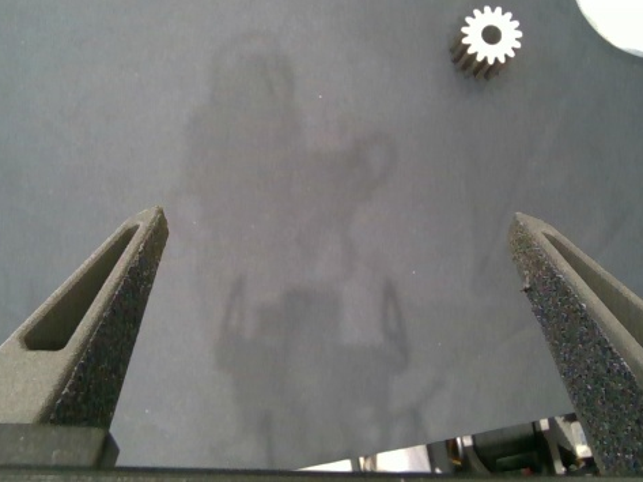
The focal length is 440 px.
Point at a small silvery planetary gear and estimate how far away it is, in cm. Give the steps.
Location: (485, 44)
Endpoints: (461, 29), (513, 56)
Apparent size = sqrt((513 - 461)**2 + (56 - 29)**2) = 59 px
Real size ~ 4.1 cm
Depth = focal length * real size / apparent size = 440 * 4.1 / 59 = 30.6 cm
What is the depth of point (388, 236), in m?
0.32
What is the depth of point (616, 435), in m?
0.08
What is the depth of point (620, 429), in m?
0.08
